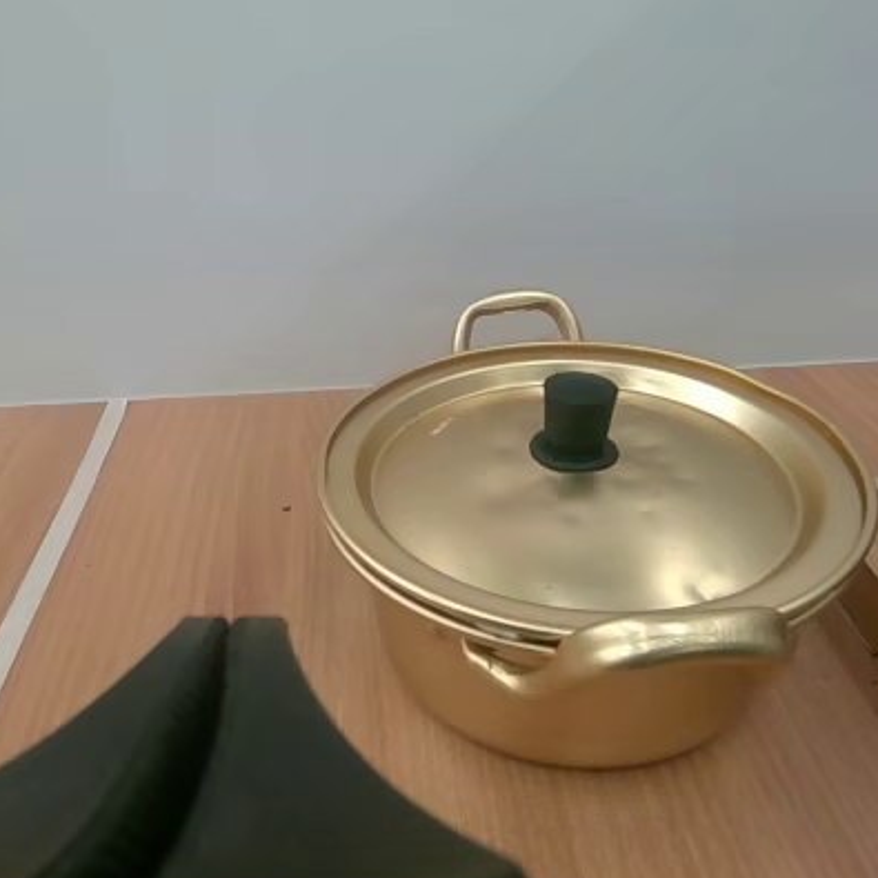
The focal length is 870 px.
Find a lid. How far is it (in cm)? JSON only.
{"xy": [543, 490], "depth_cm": 26.5}
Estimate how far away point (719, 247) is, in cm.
45.1
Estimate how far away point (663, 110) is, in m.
0.416
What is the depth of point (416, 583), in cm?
23.8
